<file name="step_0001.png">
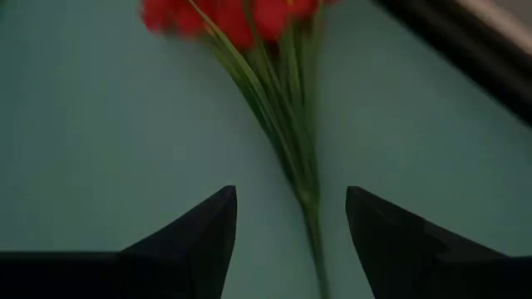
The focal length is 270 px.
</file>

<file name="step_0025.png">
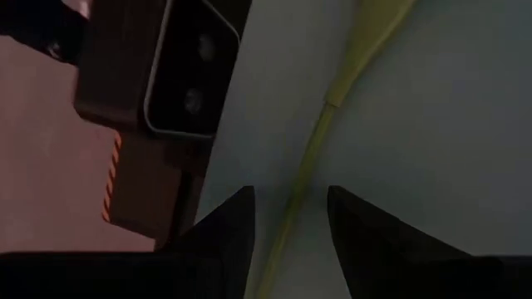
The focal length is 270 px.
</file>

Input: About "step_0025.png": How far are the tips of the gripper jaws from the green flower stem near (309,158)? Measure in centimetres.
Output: The gap is 1.7cm.
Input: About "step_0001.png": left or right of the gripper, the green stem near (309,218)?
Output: Looks like right.
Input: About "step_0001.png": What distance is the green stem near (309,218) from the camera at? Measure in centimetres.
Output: 16.8cm.
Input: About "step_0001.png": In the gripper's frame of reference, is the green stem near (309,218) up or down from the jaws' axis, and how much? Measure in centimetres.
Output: Should be 4.3cm down.
